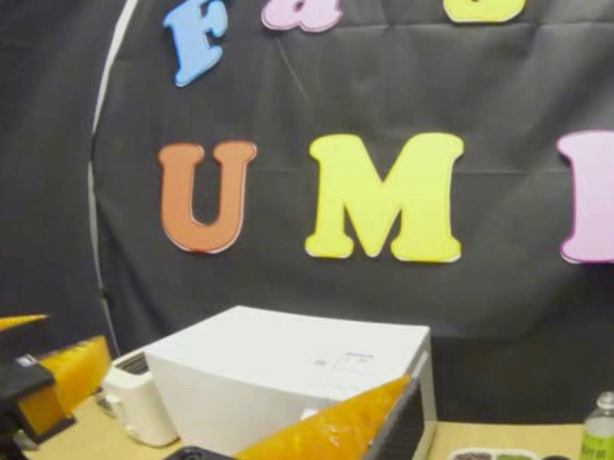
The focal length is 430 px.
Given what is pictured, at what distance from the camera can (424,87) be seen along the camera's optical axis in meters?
0.87

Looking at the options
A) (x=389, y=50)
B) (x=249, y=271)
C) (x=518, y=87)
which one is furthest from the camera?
(x=249, y=271)

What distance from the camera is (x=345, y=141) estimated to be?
3.093ft

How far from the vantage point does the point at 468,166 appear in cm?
83.0

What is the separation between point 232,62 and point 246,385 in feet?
2.94

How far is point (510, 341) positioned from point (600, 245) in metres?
0.30

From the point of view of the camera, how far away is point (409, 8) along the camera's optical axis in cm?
87.0

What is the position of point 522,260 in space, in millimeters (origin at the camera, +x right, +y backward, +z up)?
(433, -775, -75)

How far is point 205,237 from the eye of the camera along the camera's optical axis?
3.704 ft

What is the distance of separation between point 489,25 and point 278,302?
888 mm

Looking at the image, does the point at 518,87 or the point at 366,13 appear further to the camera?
the point at 366,13

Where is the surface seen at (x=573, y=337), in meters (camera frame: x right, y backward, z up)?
(0.532, -0.725, -0.267)

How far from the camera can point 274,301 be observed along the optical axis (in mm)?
1041

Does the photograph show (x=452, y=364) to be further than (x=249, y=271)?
No

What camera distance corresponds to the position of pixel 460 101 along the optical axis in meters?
0.83

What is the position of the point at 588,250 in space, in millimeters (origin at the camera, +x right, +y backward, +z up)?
(553, -705, -51)

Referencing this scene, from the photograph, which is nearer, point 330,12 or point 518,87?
point 518,87

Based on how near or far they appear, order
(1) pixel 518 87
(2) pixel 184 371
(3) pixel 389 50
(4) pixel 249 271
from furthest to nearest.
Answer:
(4) pixel 249 271 > (3) pixel 389 50 > (1) pixel 518 87 > (2) pixel 184 371

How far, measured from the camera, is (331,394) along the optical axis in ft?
1.63

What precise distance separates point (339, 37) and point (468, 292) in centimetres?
74.0

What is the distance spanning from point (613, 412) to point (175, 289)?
3.673 ft

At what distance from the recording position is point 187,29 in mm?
1125

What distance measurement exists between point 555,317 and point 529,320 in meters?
0.06
